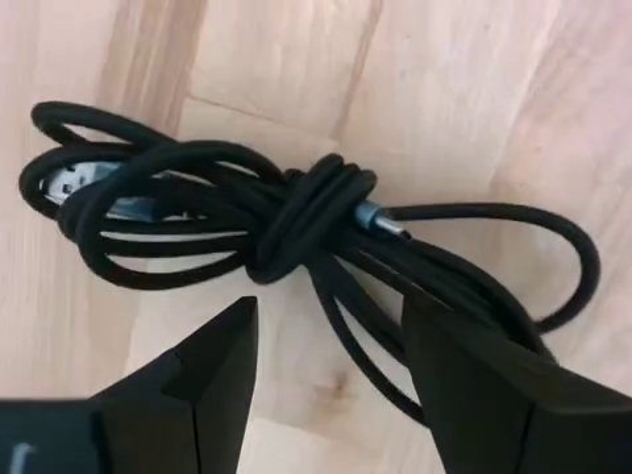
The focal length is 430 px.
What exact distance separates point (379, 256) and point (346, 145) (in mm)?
36

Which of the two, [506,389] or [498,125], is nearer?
[506,389]

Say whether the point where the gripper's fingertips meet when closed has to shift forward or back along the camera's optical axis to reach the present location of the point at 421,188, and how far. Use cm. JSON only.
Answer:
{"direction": "forward", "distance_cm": 1.9}

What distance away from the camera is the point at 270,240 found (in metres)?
0.108

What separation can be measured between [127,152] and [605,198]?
0.135m

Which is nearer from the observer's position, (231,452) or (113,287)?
(231,452)

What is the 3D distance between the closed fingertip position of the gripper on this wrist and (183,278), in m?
0.042

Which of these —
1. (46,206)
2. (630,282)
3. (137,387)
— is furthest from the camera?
(630,282)

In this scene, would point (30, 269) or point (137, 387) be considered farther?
point (30, 269)

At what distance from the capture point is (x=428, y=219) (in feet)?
0.409

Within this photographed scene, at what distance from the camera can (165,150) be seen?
10.2 centimetres

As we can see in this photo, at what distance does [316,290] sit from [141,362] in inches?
2.64

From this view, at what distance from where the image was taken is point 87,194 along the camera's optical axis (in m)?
0.101

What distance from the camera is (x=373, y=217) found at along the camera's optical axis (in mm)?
108

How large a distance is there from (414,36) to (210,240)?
79 mm

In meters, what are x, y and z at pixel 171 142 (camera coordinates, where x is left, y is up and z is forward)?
(0.037, 0.024, 0.107)

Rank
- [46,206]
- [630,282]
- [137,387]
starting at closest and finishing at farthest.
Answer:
[137,387] < [46,206] < [630,282]

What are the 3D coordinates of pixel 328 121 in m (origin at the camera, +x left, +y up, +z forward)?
(-0.003, 0.033, 0.124)

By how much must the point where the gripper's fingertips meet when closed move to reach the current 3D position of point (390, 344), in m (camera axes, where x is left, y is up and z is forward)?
(-0.018, -0.012, 0.015)

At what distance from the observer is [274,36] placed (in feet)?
0.390

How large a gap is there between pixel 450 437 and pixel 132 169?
9.0 cm

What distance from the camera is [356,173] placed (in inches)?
4.22

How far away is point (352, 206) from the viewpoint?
0.107 metres

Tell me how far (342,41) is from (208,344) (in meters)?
0.090

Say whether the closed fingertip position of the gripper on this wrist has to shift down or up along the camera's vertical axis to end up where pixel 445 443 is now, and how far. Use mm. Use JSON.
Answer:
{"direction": "down", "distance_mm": 21}

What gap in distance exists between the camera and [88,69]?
120 mm

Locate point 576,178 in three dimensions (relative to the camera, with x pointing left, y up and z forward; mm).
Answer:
(-75, 17, 128)
